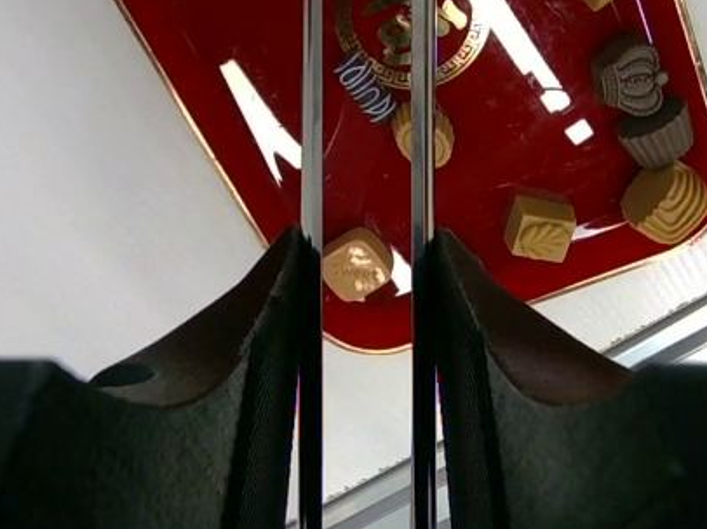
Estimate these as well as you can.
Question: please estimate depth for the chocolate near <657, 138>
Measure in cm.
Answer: 23.8 cm

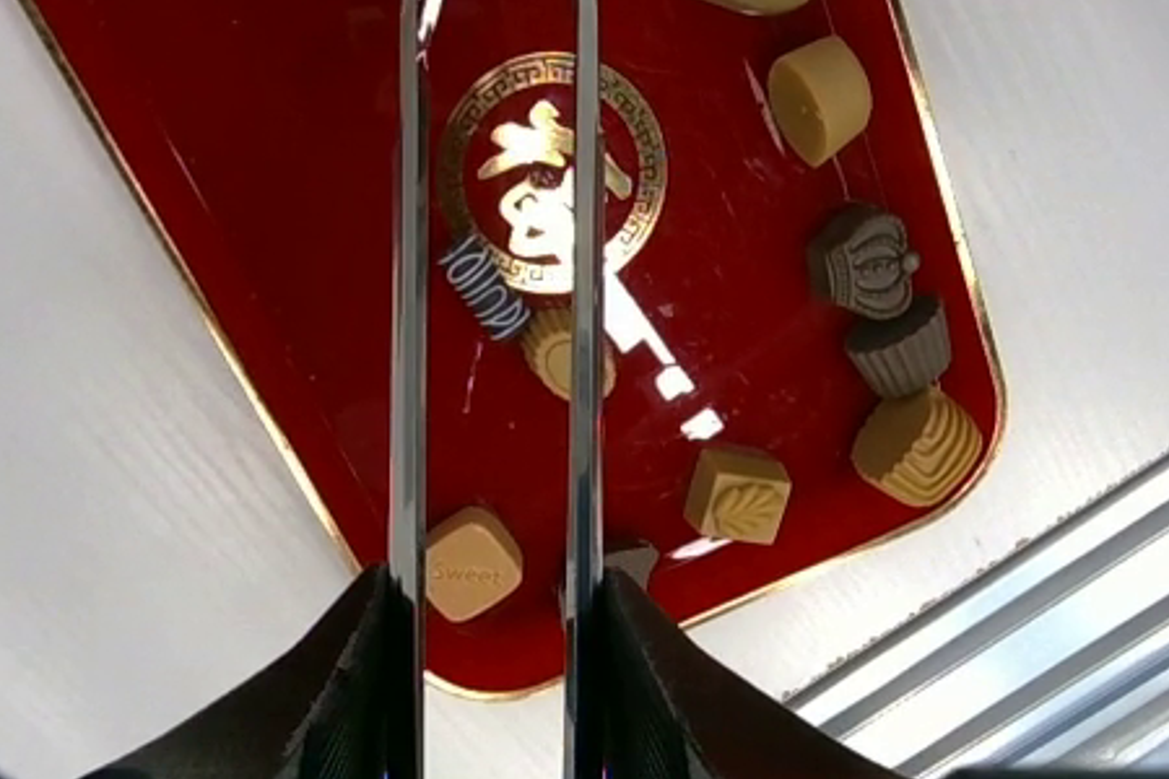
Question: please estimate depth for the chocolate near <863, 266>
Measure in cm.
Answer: 24.3 cm

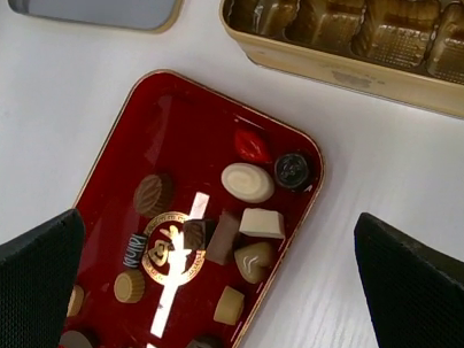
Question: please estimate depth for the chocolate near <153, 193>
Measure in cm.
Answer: 33.7 cm

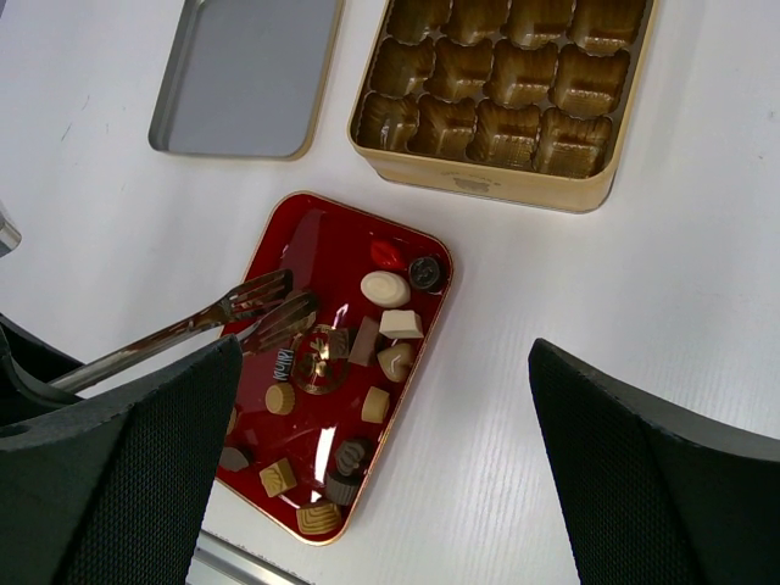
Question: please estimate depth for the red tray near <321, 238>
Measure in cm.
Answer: 39.6 cm

